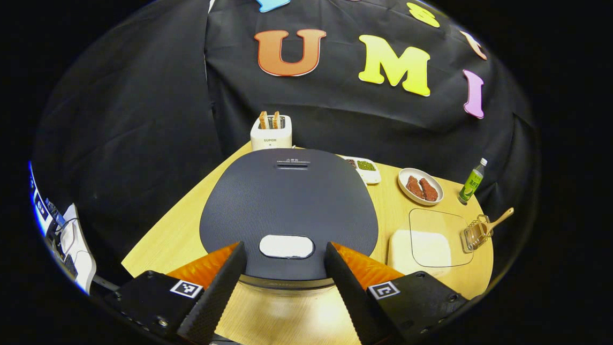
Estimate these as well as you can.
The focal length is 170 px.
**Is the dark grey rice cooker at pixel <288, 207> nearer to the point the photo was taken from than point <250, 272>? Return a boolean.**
False

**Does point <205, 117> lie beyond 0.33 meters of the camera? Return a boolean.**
True

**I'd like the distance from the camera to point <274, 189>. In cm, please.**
I'd say 20.7 centimeters.

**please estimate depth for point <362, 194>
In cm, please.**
The camera is 20.7 centimeters from point <362, 194>.

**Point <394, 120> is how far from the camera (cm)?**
Point <394, 120> sits about 66.6 centimeters away.

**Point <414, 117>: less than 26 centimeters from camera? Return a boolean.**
False

